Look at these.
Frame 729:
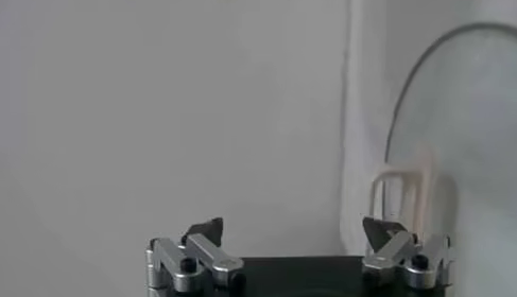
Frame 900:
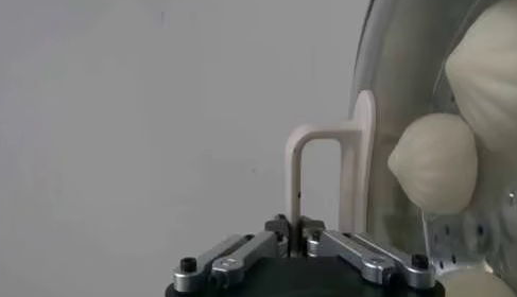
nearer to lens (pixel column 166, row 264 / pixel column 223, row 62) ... Pixel column 223, row 62.
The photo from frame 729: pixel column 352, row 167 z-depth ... 59.5 centimeters.
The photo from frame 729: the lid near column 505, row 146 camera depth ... 22.0 centimeters.
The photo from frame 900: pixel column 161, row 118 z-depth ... 51.9 centimeters.
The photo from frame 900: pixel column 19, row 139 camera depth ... 52.8 centimeters.
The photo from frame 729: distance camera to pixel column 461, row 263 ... 26.8 centimeters.
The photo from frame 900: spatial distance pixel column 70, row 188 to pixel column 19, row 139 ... 10.1 centimeters.
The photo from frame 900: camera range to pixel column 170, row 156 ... 53.3 centimeters.
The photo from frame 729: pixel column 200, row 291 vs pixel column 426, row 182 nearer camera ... Pixel column 200, row 291.
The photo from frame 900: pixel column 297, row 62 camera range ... 50.5 centimeters.
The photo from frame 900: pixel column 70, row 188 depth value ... 54.9 centimeters.
